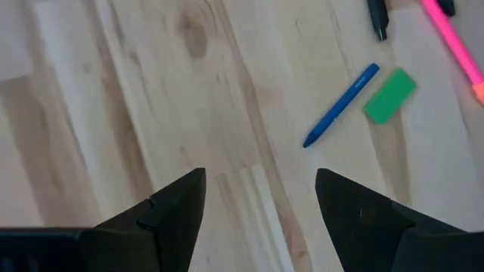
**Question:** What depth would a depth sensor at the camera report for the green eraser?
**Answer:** It's about 20.1 cm away.

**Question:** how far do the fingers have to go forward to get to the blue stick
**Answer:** About 9.9 cm.

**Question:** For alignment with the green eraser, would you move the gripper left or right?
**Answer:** Looks like right.

